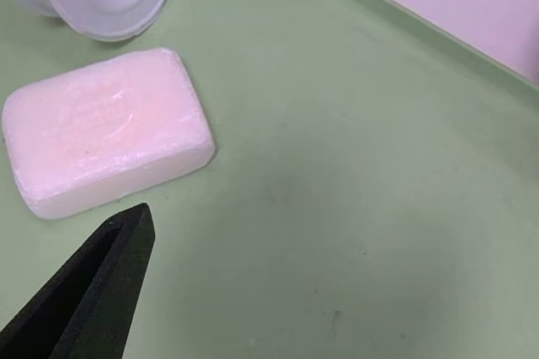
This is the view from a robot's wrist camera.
A gripper closing on the soap bar needs an opening of about 3.3in.
The green tray is at a depth of 9.4in.
The distance between the lens and the soap bar is 9.5in.
